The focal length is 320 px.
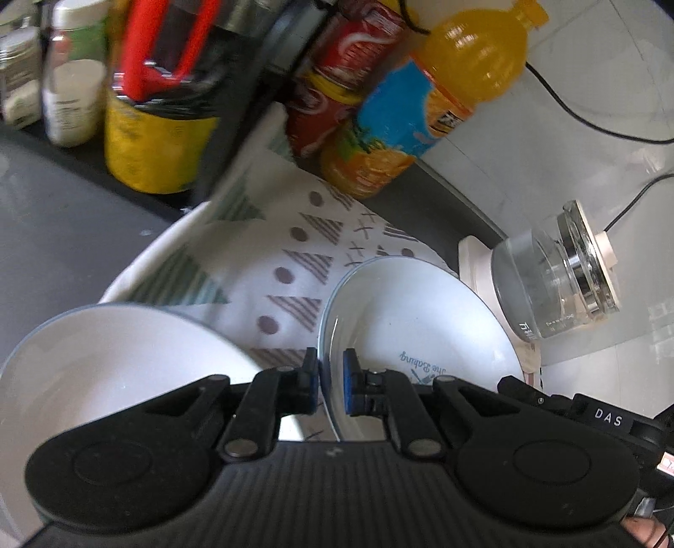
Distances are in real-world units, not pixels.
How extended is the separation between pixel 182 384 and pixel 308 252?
0.517 ft

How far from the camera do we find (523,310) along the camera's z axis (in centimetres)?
31.6

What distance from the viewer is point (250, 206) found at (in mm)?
260

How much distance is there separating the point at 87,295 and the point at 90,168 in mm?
98

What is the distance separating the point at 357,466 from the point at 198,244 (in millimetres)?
213

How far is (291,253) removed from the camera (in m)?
0.270

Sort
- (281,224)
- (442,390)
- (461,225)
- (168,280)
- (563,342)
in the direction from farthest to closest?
1. (563,342)
2. (461,225)
3. (281,224)
4. (168,280)
5. (442,390)

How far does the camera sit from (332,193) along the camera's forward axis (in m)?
0.314

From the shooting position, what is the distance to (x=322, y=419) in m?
0.229

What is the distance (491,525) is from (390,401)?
0.158ft

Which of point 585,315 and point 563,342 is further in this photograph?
point 563,342

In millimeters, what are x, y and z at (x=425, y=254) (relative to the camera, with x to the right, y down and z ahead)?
(109, -32, 358)

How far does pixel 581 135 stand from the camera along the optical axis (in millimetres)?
261

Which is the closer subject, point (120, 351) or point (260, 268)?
point (120, 351)

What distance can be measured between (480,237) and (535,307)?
15.6 cm

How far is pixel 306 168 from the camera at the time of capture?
0.317m

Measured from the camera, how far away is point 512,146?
31.4 cm

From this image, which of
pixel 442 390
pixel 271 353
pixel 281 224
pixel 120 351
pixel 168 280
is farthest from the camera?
pixel 281 224

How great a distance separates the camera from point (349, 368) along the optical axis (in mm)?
117

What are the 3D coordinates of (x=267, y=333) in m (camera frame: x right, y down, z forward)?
(-0.050, 0.039, 0.233)

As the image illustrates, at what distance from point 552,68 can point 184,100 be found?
0.345 meters

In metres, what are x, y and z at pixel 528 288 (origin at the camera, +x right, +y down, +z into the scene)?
(0.223, 0.008, 0.309)

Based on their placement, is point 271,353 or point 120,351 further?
point 271,353
